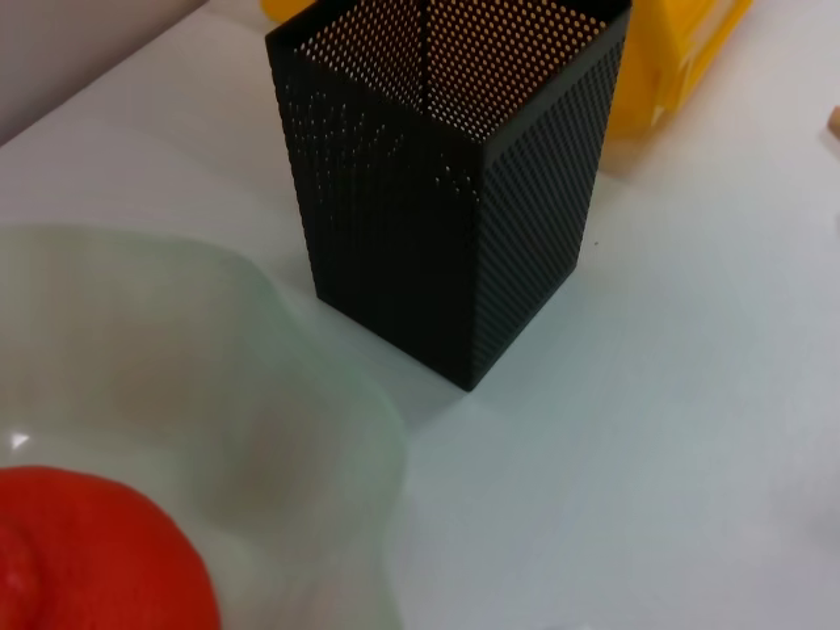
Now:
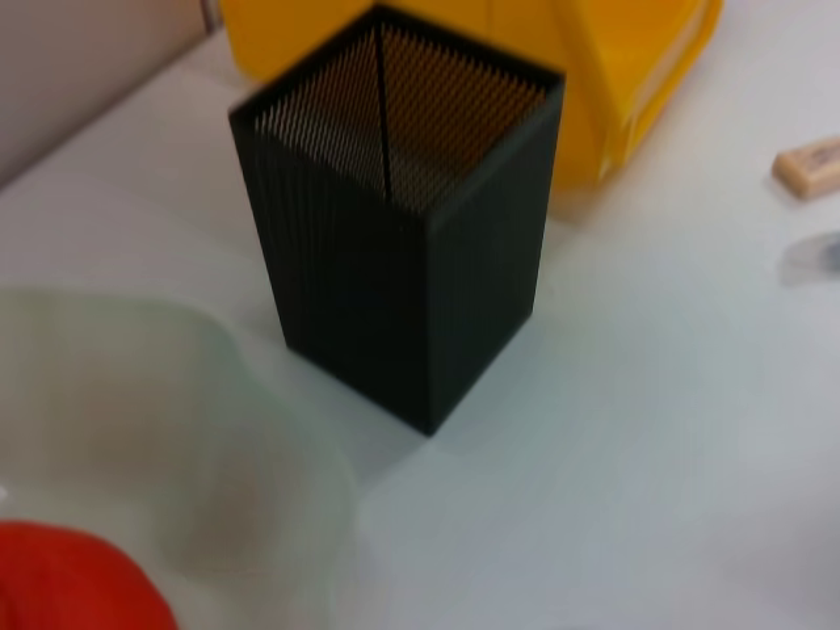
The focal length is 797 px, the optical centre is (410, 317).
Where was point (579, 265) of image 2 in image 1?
[625, 219]
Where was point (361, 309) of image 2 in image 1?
[402, 253]
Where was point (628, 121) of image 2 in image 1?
[684, 63]
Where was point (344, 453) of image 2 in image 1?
[379, 408]
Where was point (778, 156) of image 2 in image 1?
[835, 111]
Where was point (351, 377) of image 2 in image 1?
[386, 329]
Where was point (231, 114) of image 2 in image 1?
[269, 36]
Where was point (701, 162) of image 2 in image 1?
[754, 114]
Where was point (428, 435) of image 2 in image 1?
[467, 389]
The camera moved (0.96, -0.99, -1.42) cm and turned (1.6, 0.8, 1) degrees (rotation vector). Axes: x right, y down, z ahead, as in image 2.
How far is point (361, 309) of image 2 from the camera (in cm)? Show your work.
Same point in image 1: (402, 253)
Lens distortion: small
With the camera's turn undone = (402, 253) rotated by (-1.6, -0.8, -1) degrees = (390, 276)
Disparity in y = 276 - 309 = -33 px
Pixels from centre = 276 - 317 = -41 px
Depth = (focal length * move down - pixels from centre * move ahead) / disparity = (797 * (-0.99) - (-41) * (-1.42)) / (-33) = (-789.03 - 58.22) / (-33) = -847.25 / (-33) = 25.7 cm
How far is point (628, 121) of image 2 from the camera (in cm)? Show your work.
Same point in image 1: (684, 63)
Lens distortion: small
With the camera's turn undone = (684, 63) rotated by (-1.6, -0.8, -1) degrees = (665, 84)
Disparity in x = 665 - 628 = 37 px
Pixels from centre = 665 - 410 = 255 px
Depth = (focal length * move right - pixels from centre * move ahead) / disparity = (797 * 0.96 - 255 * (-1.42)) / 37 = (765.12 - (-362.1)) / 37 = 1127.22 / 37 = 30.5 cm
